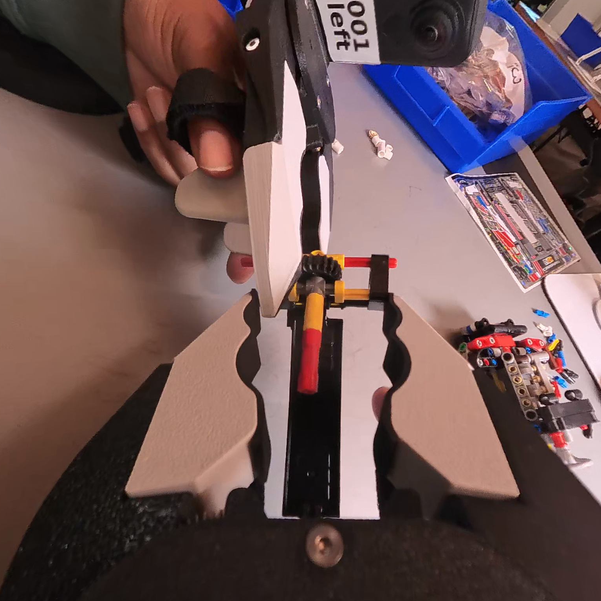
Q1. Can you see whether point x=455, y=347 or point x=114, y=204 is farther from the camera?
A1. Point x=455, y=347.

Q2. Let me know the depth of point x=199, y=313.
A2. 183 mm.

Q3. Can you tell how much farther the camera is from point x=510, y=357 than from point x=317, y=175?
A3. 39 mm.

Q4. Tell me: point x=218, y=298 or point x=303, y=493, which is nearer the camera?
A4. Point x=303, y=493.

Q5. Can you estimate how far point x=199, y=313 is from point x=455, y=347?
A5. 197 mm.

